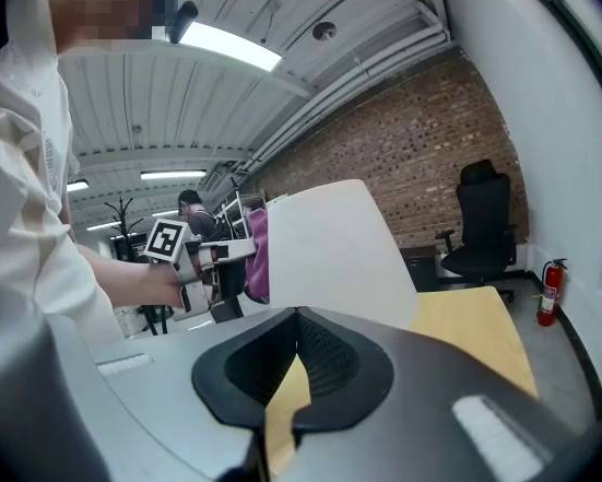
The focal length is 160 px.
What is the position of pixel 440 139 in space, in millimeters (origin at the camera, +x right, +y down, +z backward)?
(1458, -1008, -1214)

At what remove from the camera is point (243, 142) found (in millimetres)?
2756

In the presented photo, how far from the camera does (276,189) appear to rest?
10.265 feet

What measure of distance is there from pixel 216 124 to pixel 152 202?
10.749ft

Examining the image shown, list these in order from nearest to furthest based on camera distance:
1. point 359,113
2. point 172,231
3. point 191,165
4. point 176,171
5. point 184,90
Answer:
1. point 172,231
2. point 184,90
3. point 359,113
4. point 176,171
5. point 191,165

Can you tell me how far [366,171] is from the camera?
1.89m

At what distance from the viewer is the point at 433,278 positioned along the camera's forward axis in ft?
4.29

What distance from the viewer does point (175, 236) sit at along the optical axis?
21.4 centimetres

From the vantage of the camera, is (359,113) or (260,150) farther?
(260,150)

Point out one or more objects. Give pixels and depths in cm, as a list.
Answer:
- shade (328,247): 16.5 cm
- cloth (257,256): 25.4 cm

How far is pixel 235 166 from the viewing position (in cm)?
326.8

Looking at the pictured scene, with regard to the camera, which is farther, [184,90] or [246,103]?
[246,103]

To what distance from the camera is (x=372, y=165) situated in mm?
1828

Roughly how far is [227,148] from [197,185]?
5.042ft

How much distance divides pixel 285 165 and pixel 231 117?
48.84 inches

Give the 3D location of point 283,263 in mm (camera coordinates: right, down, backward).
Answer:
(-20, 26, -186)

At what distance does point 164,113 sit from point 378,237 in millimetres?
2693

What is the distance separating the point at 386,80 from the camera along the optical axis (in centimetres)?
132.1
